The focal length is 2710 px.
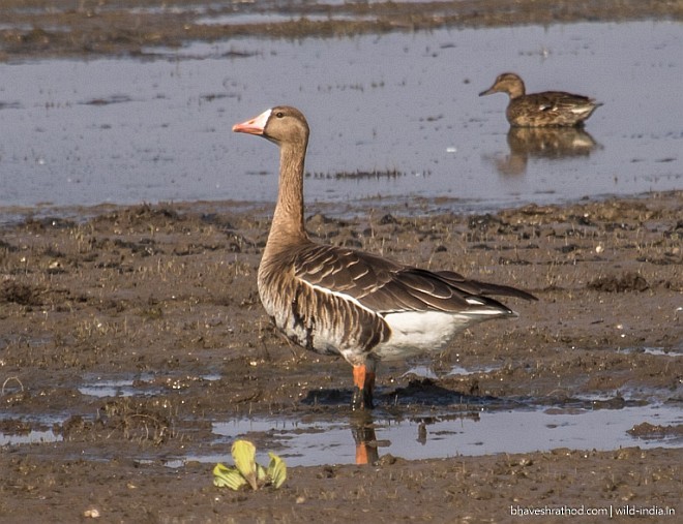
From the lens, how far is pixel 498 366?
68.7 ft

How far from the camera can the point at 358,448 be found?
686 inches

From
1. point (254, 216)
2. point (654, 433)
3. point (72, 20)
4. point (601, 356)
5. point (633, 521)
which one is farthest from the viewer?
point (72, 20)

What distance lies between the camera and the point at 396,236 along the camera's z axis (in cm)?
2941

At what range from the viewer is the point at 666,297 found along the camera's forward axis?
23906 millimetres

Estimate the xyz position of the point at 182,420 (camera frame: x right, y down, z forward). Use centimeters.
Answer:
(-109, 109, 1862)

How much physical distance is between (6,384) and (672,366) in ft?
16.3

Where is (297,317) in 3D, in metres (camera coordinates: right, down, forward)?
(-0.30, 0.38, 18.23)

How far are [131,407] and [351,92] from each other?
35171mm

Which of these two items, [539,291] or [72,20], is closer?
[539,291]

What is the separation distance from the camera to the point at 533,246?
1099 inches

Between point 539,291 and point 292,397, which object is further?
point 539,291

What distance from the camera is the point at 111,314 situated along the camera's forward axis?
78.3 ft

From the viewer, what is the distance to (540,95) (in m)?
46.2

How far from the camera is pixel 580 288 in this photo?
24.7 meters

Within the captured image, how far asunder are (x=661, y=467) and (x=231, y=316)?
9.28 m

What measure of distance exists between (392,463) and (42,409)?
14.6 feet

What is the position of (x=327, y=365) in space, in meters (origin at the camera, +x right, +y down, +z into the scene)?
(-0.11, 0.81, 21.25)

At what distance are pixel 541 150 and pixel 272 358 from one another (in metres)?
23.0

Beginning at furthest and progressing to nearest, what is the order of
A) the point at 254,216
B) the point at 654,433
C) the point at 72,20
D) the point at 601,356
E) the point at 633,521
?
the point at 72,20, the point at 254,216, the point at 601,356, the point at 654,433, the point at 633,521

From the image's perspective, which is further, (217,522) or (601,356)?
(601,356)

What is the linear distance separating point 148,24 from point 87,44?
22.9ft

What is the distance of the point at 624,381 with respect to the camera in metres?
19.9
